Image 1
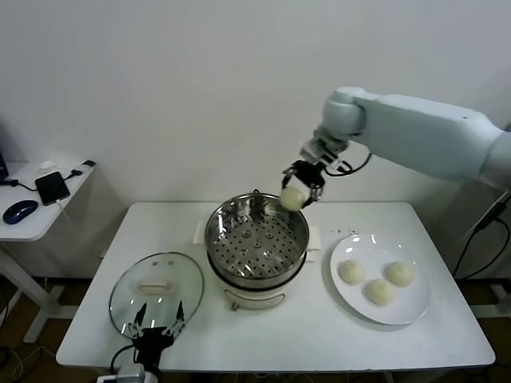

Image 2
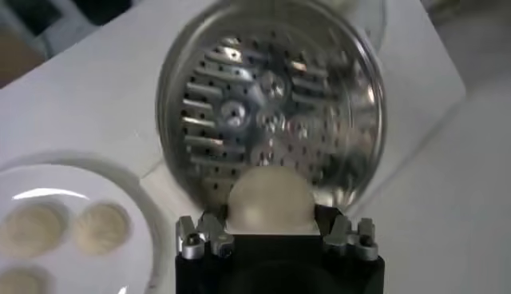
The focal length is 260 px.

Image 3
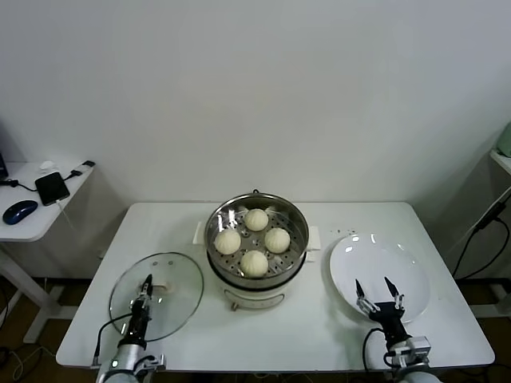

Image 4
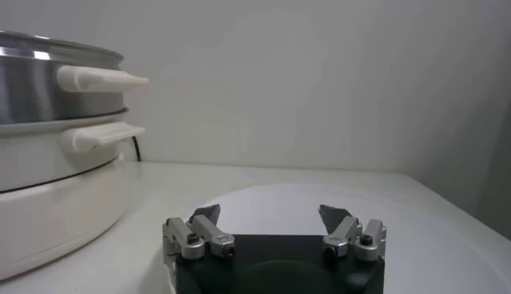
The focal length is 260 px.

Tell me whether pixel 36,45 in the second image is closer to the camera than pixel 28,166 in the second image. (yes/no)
no
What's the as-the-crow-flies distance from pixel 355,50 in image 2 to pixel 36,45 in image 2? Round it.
about 107cm
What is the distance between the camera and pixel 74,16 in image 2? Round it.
about 88cm
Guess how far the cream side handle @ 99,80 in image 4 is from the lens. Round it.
about 25cm
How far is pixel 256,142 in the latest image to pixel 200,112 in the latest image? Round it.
about 15cm
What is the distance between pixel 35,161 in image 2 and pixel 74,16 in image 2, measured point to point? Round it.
about 70cm
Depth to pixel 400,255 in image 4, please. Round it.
about 29cm
